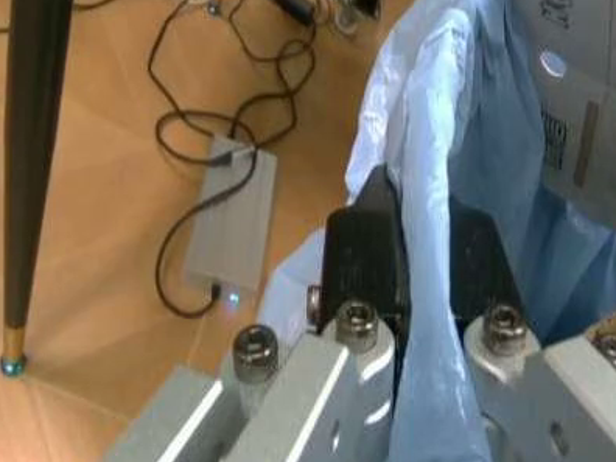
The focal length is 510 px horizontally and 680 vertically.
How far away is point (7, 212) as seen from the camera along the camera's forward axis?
1.887 ft

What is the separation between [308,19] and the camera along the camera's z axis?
4.334 ft

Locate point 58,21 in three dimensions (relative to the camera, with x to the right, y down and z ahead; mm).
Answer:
(-210, -134, 442)

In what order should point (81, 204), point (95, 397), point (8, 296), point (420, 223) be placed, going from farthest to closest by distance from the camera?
point (81, 204)
point (95, 397)
point (8, 296)
point (420, 223)

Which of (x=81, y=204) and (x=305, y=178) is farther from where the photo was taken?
(x=305, y=178)

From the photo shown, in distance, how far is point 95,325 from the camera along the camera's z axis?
2.747 feet

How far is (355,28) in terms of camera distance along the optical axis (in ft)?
4.39

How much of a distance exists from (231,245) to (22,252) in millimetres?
364

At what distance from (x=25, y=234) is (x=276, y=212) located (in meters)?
0.51

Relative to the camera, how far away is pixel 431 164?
4.28 inches

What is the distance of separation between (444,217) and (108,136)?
987 millimetres

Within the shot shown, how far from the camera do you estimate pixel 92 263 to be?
2.883 feet

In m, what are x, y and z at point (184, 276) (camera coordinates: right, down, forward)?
(-0.213, 0.057, 0.910)

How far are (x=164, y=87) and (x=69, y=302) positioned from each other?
0.41m

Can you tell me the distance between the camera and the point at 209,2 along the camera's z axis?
124.8 centimetres

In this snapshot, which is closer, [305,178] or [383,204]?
[383,204]

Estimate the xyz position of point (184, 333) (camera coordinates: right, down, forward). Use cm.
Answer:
(-20.3, 12.7, 87.3)

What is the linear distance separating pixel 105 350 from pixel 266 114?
0.52 meters

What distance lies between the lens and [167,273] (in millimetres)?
905

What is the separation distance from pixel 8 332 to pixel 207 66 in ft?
1.99

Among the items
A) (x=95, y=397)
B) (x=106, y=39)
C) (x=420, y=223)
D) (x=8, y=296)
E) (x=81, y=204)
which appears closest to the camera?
(x=420, y=223)

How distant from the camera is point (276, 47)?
1.25m

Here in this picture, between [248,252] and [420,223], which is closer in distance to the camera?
[420,223]
